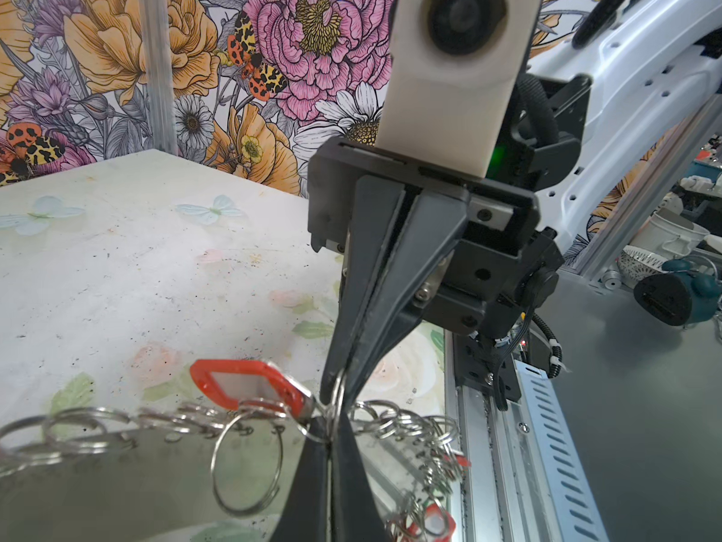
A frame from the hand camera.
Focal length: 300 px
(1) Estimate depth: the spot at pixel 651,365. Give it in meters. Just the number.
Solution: 0.484
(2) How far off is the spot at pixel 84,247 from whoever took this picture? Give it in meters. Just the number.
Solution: 0.367
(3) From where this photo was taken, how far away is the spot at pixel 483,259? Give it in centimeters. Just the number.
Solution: 14.1
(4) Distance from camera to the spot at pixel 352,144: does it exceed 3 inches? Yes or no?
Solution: Yes.
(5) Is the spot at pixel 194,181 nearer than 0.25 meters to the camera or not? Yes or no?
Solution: No.
